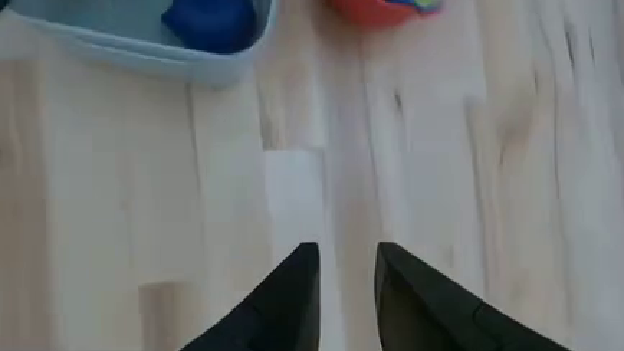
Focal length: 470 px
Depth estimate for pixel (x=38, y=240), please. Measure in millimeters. 287 mm, roughly.
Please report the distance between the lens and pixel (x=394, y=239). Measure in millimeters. Pixel (x=394, y=239) sits about 335 mm away.
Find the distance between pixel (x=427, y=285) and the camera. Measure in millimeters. About 83 mm from the camera.
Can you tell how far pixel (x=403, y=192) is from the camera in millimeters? Around 339 mm.
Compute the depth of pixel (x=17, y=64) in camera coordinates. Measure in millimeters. I'd estimate 293 mm.
